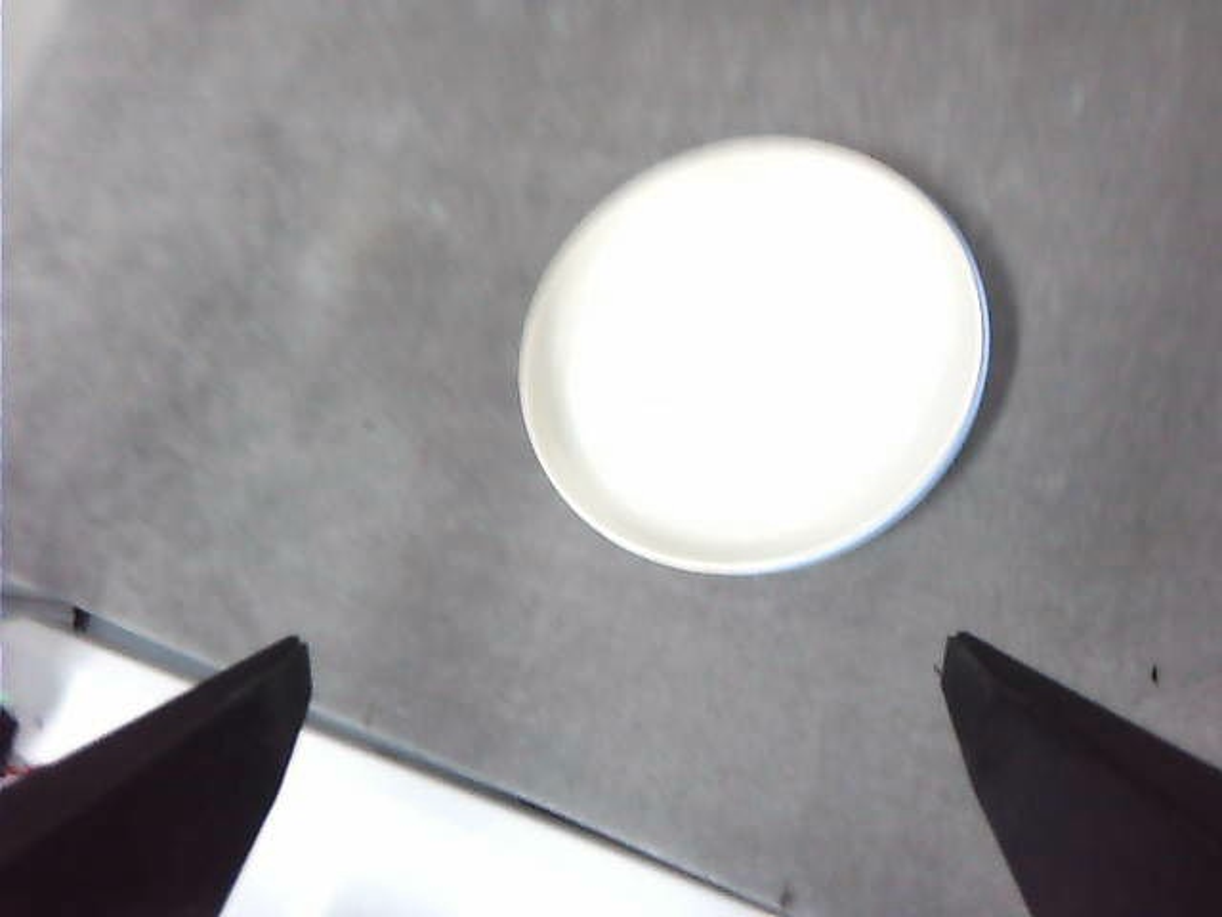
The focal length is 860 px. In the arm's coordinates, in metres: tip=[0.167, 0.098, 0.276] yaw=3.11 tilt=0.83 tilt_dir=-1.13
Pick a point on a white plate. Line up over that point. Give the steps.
White plate: pixel (757, 333)
Spot straight below the gripper: (908, 731)
Error right in the image: about -0.048 m
Error up in the image: about 0.177 m
Image right, in the arm's axes = (cos(yaw), sin(yaw)) = (cos(3.11), sin(3.11)) = (-1.000, 0.032)
Image up, in the arm's axes = (-sin(yaw), cos(yaw)) = (-0.032, -1.000)
Move = error right * image right + error up * image up = -0.048 * (-1.000, 0.032) + 0.177 * (-0.032, -1.000) = (0.042, -0.179) m
Goal = tip + move = (0.167, 0.098) + (0.042, -0.179) = (0.209, -0.081) m
Length of the move = sqrt(0.042^2 + (-0.179)^2) = 0.184 m
Lined up already (within 0.02 m)? 0.184 >= 0.02, so no
